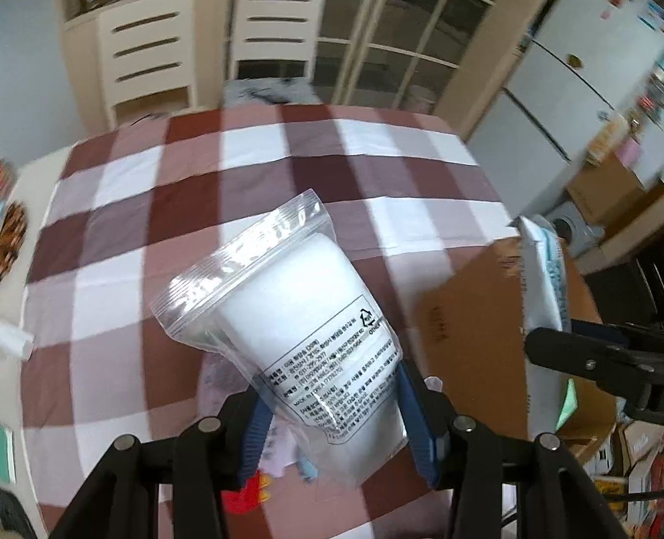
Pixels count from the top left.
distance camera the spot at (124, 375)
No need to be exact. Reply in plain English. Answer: That's 23 cm.
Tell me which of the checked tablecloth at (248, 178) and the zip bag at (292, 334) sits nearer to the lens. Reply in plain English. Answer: Pretty sure it's the zip bag.
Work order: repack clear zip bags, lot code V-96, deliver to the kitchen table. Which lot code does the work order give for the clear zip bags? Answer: V-96
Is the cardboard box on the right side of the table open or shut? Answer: Open
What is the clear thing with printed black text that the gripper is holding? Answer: It is a clear plastic zip bag with something white inside.
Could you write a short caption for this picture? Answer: A black gripper holds a clear bag of white material above a table with a checked cloth.
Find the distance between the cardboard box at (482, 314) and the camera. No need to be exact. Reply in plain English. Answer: 23 cm, roughly.
